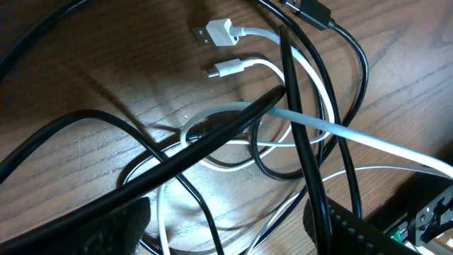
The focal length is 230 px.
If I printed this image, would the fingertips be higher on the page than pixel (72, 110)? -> Nope
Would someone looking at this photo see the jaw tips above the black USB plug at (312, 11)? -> Nope
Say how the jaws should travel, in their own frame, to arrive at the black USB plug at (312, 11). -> 5.6 cm to the right, then 7.5 cm up, then 9.8 cm forward
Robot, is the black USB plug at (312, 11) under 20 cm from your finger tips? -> Yep
